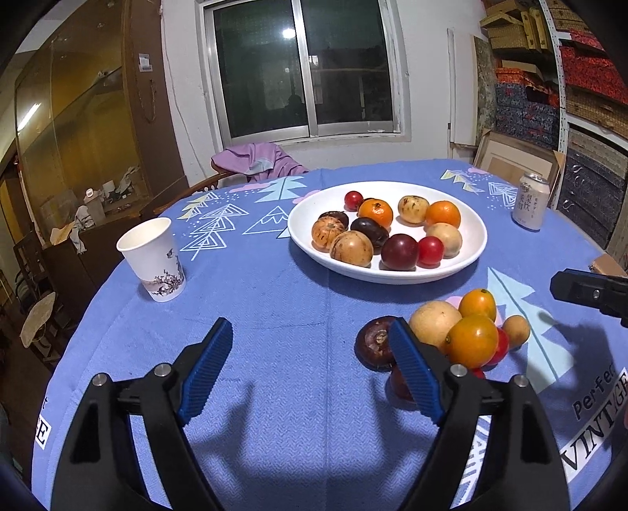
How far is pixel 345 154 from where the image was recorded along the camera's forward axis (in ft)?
4.28

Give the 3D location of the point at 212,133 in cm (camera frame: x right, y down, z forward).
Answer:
(-56.1, -72.1, 117.6)

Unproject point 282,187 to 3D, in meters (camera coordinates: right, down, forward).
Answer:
(-0.059, -0.153, 0.499)

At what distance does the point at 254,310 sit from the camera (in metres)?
0.23

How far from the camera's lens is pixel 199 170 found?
1276mm

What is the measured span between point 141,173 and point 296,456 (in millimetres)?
1190

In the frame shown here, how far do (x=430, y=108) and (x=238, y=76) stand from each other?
3.887ft

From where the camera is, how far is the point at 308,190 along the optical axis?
47.1 centimetres

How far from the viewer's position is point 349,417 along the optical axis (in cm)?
13.5

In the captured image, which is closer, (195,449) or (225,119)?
(195,449)

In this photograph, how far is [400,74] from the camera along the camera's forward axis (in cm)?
106.9

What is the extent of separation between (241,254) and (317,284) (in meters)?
0.13

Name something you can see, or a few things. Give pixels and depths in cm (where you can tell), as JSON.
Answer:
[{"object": "paper cup", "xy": [155, 259], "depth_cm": 22.0}, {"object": "white oval plate", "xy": [392, 276], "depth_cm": 19.3}, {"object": "drink can", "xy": [529, 202]}, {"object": "dark brown fruit", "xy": [375, 343], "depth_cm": 16.3}, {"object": "purple garment", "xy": [255, 157], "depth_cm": 101.7}, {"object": "orange fruit", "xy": [471, 340], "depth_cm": 11.9}]

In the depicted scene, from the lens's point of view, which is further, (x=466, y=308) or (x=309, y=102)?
(x=309, y=102)

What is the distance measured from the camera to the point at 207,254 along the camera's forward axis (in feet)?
1.08

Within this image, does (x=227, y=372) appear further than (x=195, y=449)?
Yes

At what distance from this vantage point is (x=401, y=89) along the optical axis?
1.13m

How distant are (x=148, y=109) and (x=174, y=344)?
119.5 cm
